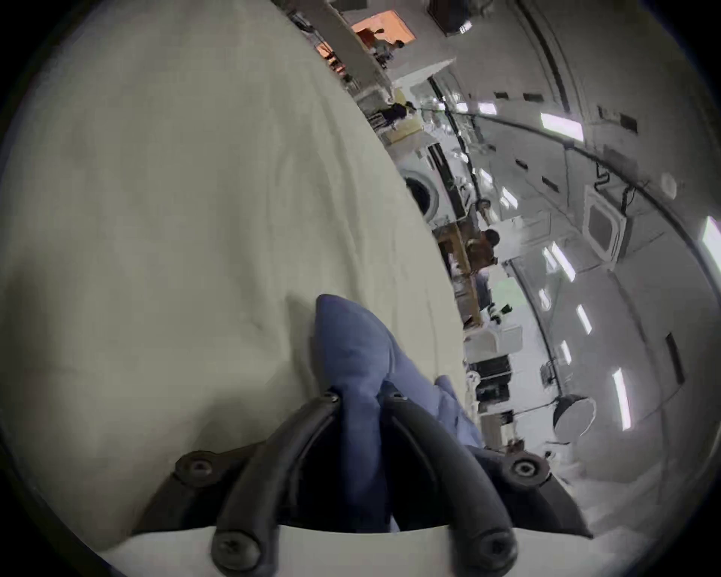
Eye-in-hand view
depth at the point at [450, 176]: 114 cm
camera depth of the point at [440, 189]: 121 cm
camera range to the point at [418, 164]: 113 cm
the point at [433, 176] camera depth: 116 cm
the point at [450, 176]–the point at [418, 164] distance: 22 cm
